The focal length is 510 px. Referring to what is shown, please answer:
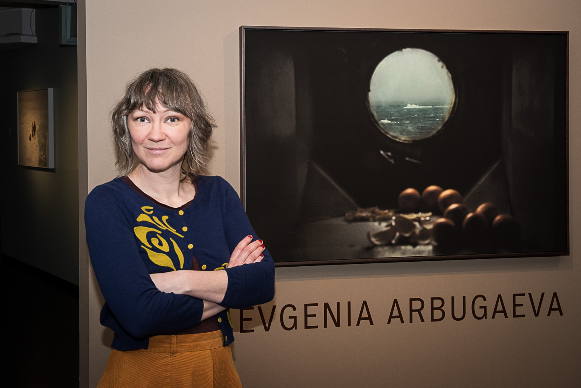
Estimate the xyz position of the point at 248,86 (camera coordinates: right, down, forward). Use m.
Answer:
(-0.19, -0.48, 2.27)

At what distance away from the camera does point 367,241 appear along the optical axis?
2.38 meters

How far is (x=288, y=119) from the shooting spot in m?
2.30

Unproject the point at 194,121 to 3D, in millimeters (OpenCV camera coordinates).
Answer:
(-294, -222, 1571)

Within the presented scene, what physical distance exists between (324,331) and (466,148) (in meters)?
1.10

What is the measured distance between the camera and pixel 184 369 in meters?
1.44

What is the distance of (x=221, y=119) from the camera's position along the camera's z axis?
2.30 meters

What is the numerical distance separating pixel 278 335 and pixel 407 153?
3.44 feet

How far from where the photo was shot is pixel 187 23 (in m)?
2.26

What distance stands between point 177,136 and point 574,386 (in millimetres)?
2428

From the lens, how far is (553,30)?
8.32 feet

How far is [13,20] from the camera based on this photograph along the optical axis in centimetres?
566

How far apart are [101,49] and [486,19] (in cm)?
180

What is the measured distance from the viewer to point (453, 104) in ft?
7.97

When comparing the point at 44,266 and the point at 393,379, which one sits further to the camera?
the point at 44,266

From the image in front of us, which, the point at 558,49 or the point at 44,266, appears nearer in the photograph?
the point at 558,49

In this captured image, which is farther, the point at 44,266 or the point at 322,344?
the point at 44,266

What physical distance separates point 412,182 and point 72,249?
433cm

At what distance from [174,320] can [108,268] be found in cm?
22

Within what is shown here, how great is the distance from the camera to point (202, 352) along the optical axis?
1.46m

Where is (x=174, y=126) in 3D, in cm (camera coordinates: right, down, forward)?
(-34, -20, 153)
